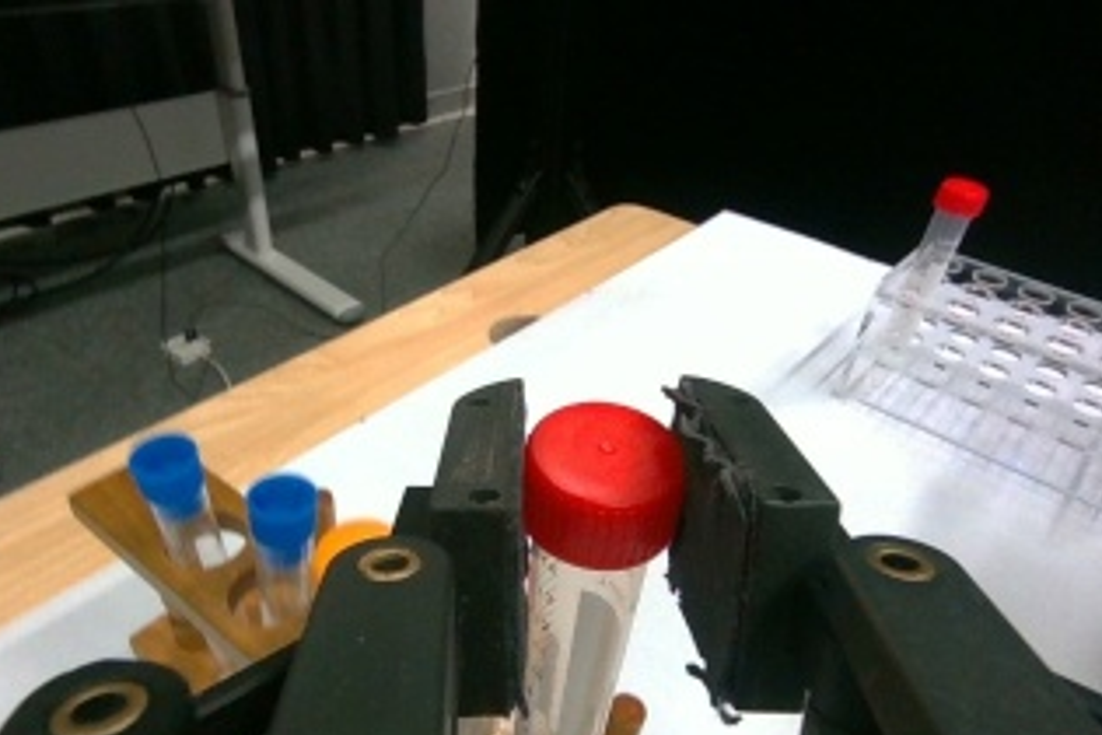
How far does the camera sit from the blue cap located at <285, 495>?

181 mm

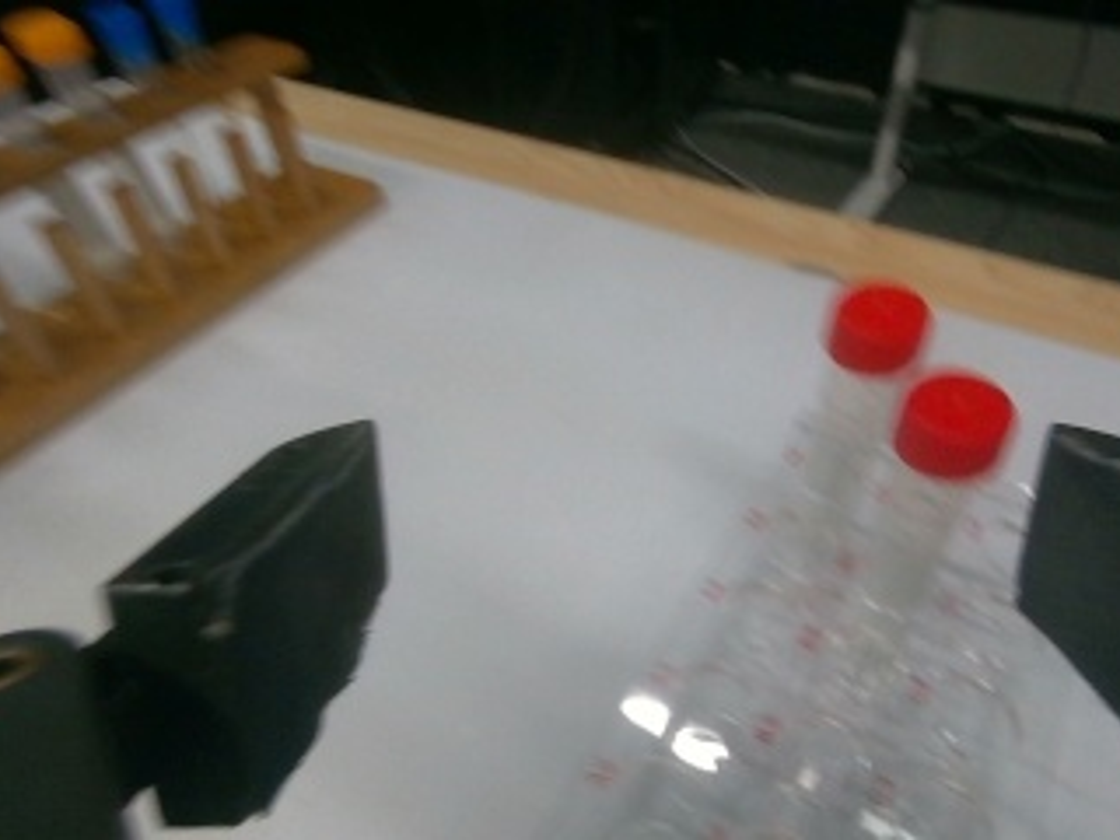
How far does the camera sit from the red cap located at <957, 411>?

139 mm

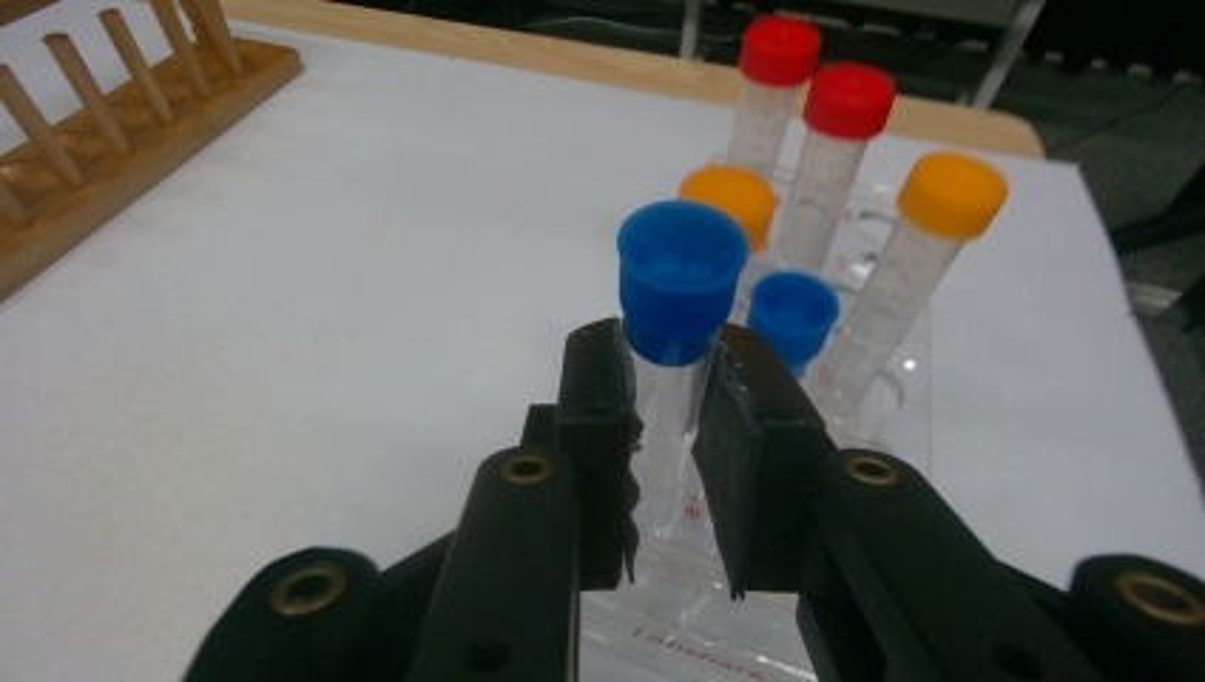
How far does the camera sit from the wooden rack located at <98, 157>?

312 mm

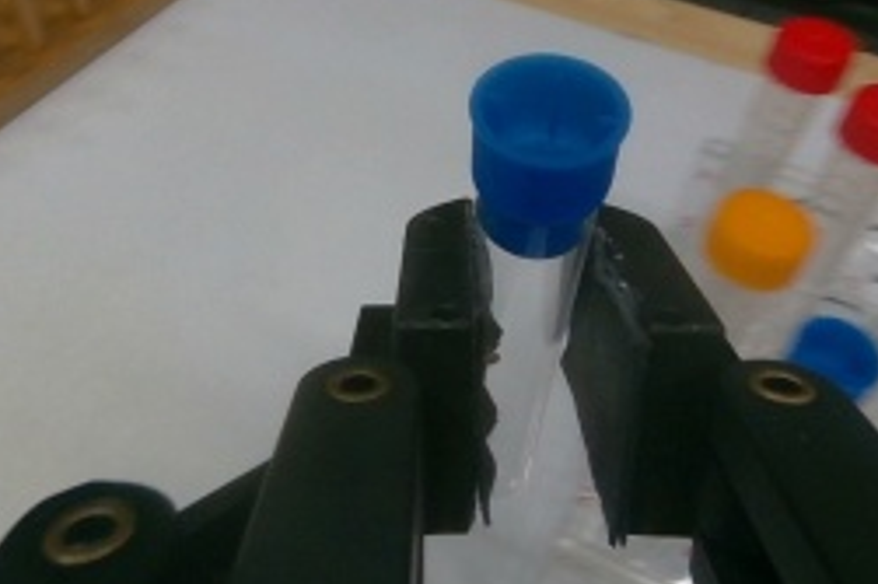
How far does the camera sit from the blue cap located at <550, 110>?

70 mm

